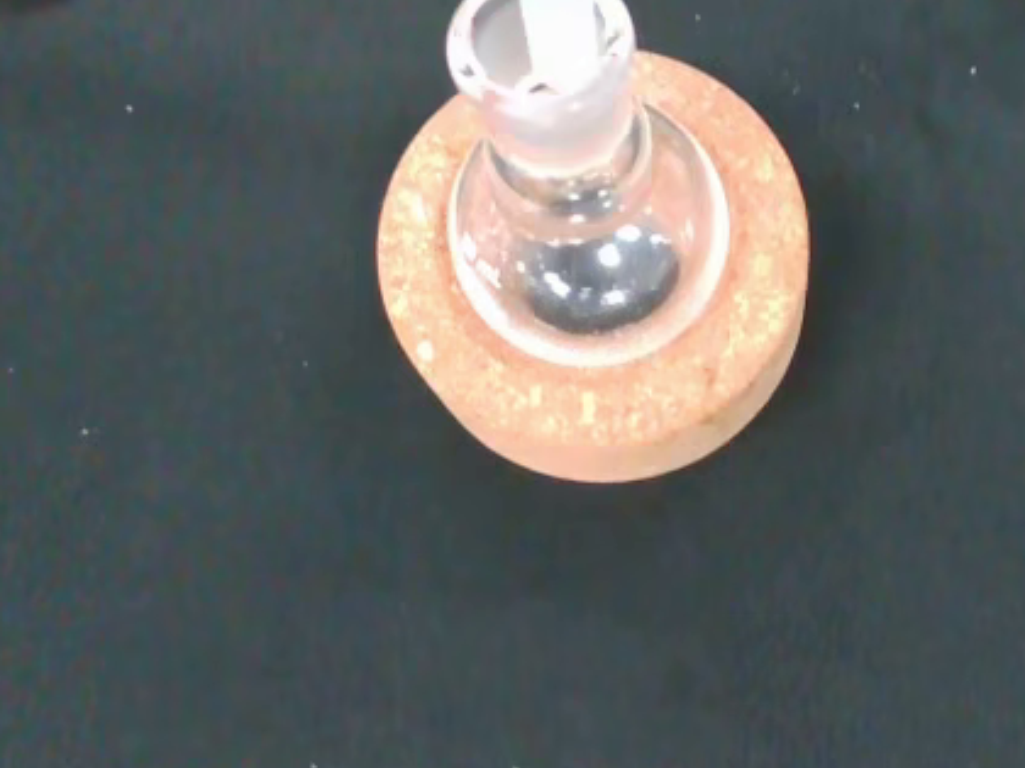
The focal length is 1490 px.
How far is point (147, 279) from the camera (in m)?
0.298
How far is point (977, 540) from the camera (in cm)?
28.3
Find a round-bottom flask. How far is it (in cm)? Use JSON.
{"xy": [586, 210], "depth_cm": 24.2}
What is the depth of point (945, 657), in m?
0.277
